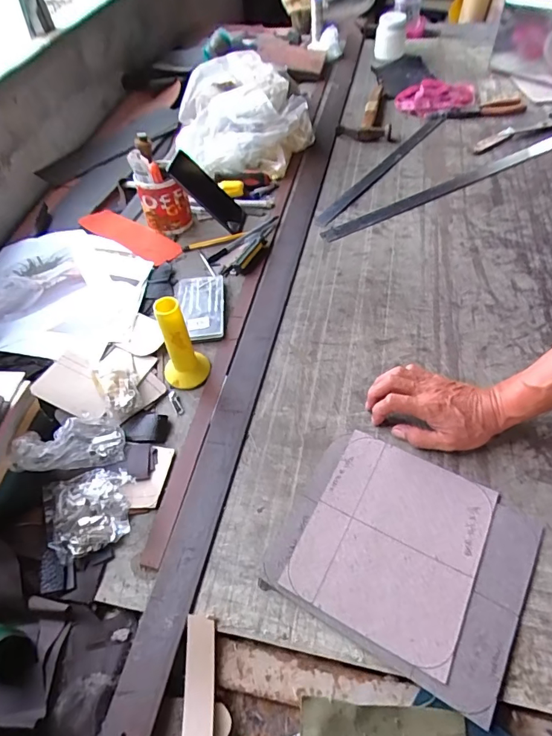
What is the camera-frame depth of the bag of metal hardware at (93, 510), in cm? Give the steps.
Edge pixels: (87, 471), (87, 555)
Real size across the line of sight ≈ 8.9 cm
Apparent size = 555 − 471 = 84 px
Focal length ≈ 440 px
Depth = focal length × real size ÷ apparent size = 440 × 8.9 ÷ 84 = 46.6 cm
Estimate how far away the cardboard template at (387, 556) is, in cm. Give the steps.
Edge pixels: (303, 527), (468, 604)
Real size across the line of sight ≈ 18.4 cm
Apparent size = √((468 − 303)² + (604 − 527)²) = 182 px
Depth = focal length × real size ÷ apparent size = 440 × 18.4 ÷ 182 = 44.5 cm
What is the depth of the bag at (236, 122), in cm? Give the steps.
Edge pixels: (175, 138), (314, 138)
Real size across the line of sight ≈ 28.0 cm
Apparent size = 314 − 175 = 139 px
Depth = focal length × real size ÷ apparent size = 440 × 28.0 ÷ 139 = 88.6 cm
